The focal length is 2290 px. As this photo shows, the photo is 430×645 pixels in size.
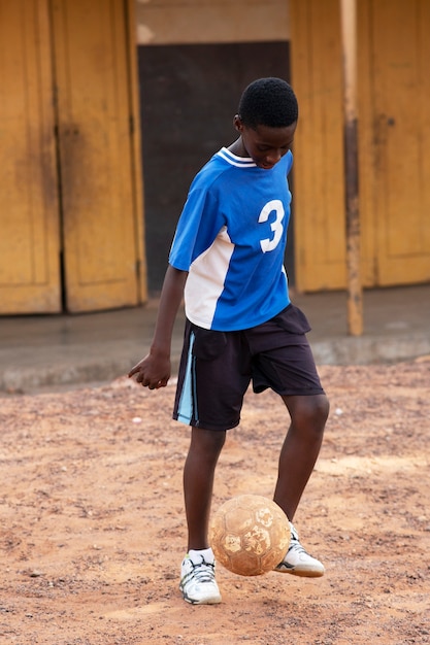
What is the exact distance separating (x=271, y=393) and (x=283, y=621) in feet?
22.2

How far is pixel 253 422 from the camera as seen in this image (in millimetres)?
12930

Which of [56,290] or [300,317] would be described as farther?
[56,290]

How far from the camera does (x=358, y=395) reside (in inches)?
558

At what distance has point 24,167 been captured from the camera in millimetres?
19062

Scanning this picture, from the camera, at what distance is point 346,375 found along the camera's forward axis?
15.3 meters

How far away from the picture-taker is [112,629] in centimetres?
751

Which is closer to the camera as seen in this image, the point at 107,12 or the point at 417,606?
the point at 417,606

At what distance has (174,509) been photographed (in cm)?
1009

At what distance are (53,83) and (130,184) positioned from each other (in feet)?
4.16

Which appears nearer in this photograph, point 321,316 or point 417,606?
point 417,606

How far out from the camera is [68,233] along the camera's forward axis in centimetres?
1937

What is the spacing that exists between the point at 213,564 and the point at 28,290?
11338mm

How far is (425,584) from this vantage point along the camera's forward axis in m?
8.28

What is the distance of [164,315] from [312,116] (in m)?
12.9

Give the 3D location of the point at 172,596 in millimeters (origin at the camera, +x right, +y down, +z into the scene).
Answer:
(-150, 973, 8141)

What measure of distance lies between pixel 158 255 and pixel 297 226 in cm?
140

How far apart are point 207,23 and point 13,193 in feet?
7.12

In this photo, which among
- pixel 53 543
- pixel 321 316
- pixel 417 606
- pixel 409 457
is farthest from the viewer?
pixel 321 316

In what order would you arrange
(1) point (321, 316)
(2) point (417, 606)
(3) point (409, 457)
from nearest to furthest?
1. (2) point (417, 606)
2. (3) point (409, 457)
3. (1) point (321, 316)

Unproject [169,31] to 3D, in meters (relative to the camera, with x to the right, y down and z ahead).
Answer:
(-0.38, -2.44, 19.17)

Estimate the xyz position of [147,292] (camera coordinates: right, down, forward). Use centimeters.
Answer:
(-58, -26, 1995)

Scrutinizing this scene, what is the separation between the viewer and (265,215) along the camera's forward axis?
304 inches
